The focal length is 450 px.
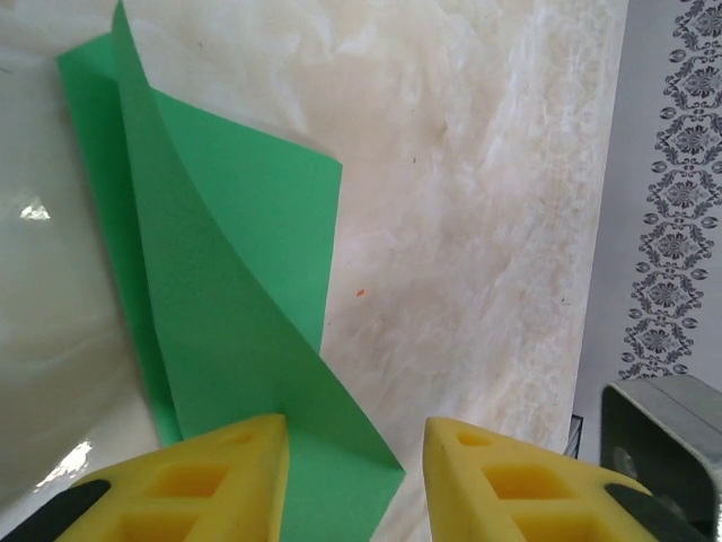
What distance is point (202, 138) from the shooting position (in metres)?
0.100

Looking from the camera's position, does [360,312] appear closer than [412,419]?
Yes

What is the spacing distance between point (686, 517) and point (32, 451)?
131mm

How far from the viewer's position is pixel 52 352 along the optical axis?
0.276 ft

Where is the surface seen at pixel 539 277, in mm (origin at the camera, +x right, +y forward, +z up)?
(142, 339, -2)

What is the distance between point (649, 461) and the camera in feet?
0.323

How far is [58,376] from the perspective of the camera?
8.6 cm

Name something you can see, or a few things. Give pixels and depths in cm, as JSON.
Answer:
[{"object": "green paper", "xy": [214, 282], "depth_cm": 8.3}]

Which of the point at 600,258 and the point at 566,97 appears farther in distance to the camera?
the point at 600,258

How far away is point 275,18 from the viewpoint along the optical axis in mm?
112

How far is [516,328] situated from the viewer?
1.024ft

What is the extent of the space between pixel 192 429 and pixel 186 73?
8.0cm

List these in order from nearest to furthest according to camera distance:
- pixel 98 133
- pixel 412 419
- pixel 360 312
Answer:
pixel 98 133, pixel 360 312, pixel 412 419

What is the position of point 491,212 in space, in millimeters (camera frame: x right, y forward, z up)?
(75, 243, 34)

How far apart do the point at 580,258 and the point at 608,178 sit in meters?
0.140

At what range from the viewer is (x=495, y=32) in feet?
0.697

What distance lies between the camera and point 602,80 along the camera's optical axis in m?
0.403

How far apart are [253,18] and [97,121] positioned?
47 mm
